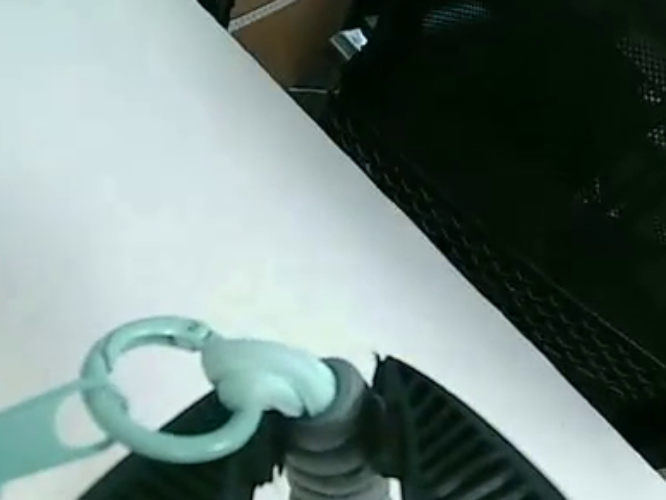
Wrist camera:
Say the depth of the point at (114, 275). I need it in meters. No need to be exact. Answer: 0.33 meters.
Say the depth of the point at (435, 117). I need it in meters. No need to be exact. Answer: 0.55 meters.
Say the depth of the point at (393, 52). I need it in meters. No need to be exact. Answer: 0.55 meters.
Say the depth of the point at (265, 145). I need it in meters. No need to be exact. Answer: 0.41 meters.
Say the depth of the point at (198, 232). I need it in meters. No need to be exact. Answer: 0.36 meters.
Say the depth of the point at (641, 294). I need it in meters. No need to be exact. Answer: 0.54 meters.
